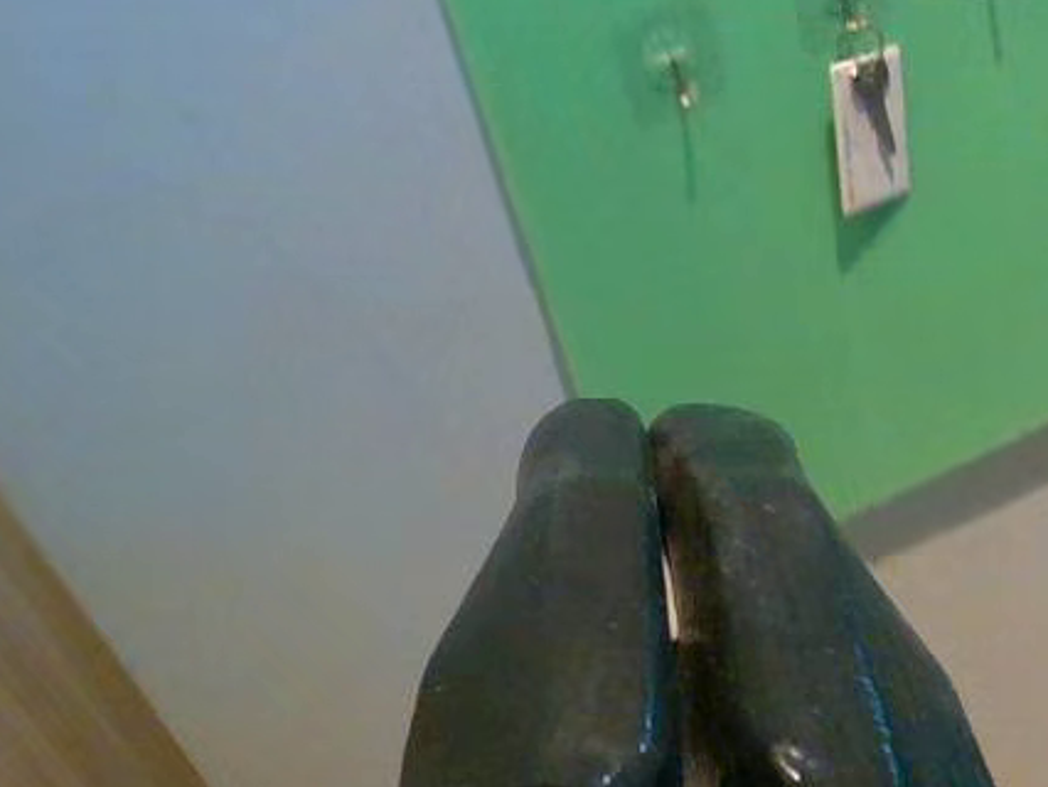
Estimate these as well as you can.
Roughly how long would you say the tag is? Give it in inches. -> 3.2
